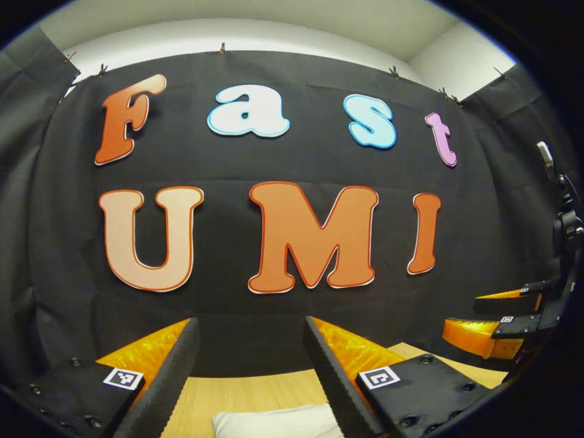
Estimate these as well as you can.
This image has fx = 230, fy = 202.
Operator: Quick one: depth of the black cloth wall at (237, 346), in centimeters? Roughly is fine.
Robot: 47 centimeters
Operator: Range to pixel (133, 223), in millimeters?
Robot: 413 millimeters
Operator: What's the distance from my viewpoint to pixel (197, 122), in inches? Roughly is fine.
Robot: 18 inches
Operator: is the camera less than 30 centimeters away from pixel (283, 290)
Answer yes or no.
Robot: No
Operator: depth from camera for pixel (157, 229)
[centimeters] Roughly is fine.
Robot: 43 centimeters
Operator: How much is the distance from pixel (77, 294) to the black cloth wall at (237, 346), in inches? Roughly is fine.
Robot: 19 inches
